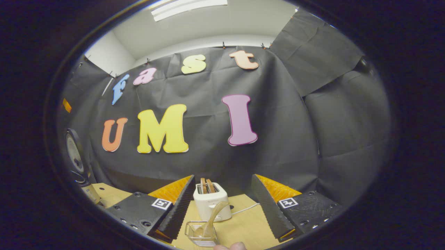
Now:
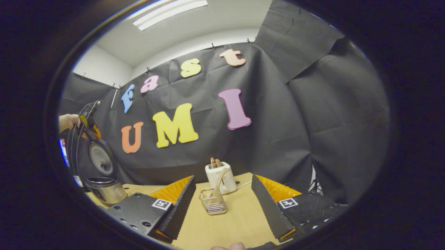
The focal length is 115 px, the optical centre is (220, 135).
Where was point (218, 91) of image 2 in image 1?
[222, 95]
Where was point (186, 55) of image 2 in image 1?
[193, 51]
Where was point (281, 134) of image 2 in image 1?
[289, 156]
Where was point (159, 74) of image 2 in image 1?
[157, 66]
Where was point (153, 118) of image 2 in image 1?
[139, 116]
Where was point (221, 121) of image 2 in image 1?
[220, 133]
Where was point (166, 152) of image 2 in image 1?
[147, 160]
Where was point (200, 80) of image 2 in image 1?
[202, 79]
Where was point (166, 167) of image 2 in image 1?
[145, 179]
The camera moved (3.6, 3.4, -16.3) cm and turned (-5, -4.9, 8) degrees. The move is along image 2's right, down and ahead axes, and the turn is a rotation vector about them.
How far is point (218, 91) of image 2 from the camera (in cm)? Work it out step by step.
Match in image 1: (222, 95)
Lens distortion: too large to triangulate
Depth: about 76.5 cm
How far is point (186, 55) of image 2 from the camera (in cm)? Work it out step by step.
Match in image 1: (193, 51)
Lens distortion: too large to triangulate
Depth: about 87.2 cm
